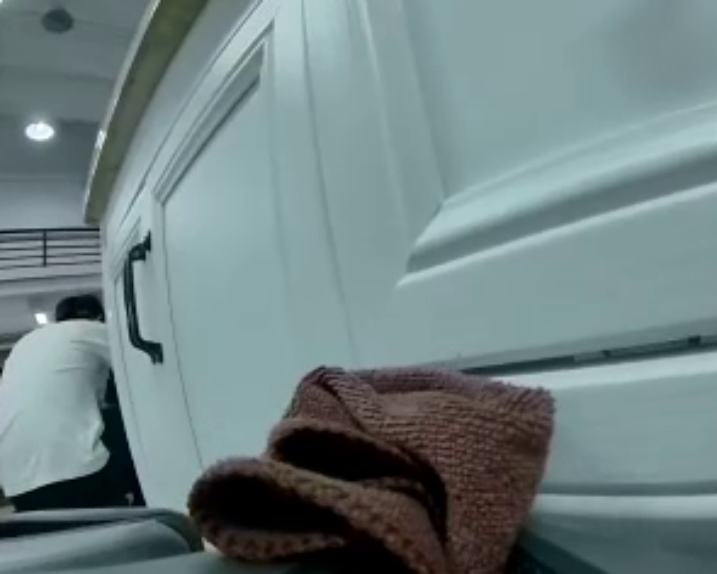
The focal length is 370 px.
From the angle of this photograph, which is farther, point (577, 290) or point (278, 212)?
point (278, 212)

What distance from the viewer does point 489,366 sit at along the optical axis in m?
0.094

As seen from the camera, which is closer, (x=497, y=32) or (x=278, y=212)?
(x=497, y=32)

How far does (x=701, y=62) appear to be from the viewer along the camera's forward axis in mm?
55

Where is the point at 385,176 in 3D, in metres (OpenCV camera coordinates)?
(0.008, -0.037, 0.123)

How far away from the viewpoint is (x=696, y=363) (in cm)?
5.4

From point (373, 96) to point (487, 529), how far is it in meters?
0.140

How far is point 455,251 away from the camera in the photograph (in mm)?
102

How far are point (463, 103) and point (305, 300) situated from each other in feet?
0.330

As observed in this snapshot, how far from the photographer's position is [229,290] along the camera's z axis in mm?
236

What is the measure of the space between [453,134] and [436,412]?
0.082 metres

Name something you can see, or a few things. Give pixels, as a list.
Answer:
- cloth [392, 521]

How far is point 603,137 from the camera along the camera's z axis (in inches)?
2.90

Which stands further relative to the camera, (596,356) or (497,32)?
(497,32)

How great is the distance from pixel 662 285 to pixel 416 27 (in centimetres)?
11.6

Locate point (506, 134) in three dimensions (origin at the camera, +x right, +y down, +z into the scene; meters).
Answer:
(0.039, -0.044, 0.094)

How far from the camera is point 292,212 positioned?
16.9 centimetres

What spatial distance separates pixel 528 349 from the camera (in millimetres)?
84
